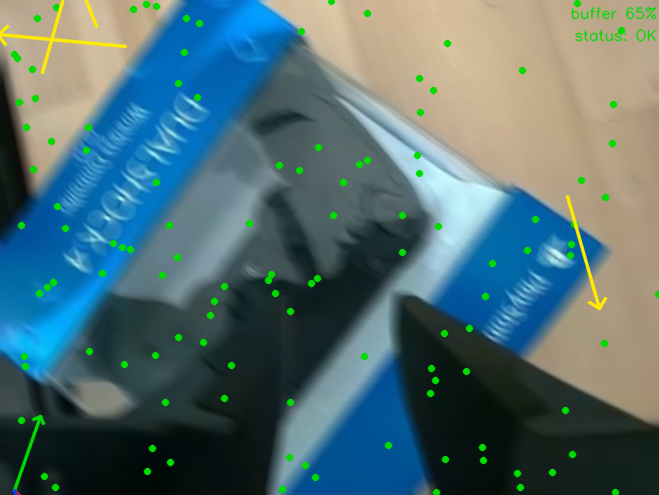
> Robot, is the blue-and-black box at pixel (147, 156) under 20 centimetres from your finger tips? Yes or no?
Yes.
